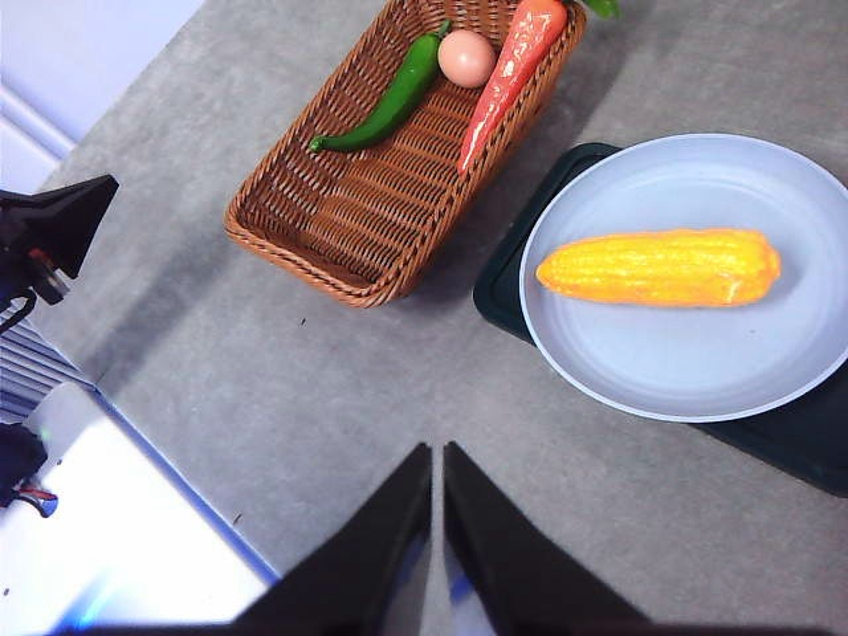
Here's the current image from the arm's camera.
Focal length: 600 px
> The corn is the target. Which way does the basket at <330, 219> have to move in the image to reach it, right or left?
right
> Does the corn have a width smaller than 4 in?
yes
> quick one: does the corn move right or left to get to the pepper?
left
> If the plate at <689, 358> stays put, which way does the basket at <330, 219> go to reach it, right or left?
right
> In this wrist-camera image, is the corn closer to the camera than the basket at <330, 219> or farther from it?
closer
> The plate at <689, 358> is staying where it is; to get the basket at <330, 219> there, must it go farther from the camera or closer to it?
closer
